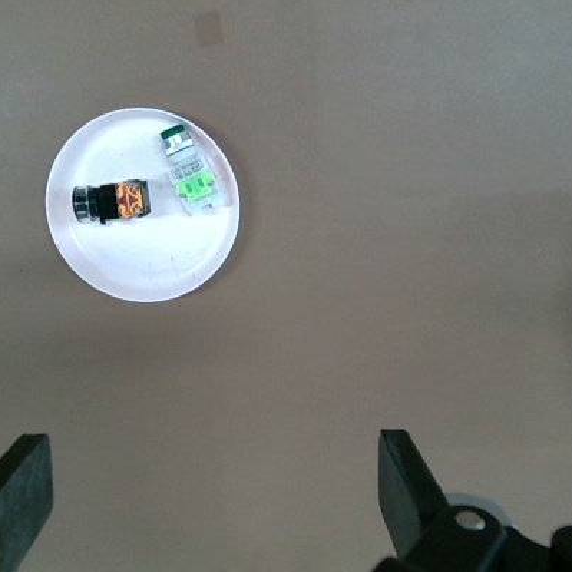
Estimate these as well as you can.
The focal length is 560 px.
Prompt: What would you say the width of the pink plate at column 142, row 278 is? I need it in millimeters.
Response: 187 millimeters

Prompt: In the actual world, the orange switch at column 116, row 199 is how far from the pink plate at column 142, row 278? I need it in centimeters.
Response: My estimate is 8.7 centimeters.

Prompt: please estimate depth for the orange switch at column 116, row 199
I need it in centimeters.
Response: I'd estimate 51.4 centimeters.

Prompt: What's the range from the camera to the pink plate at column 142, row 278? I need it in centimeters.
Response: Around 55.3 centimeters.

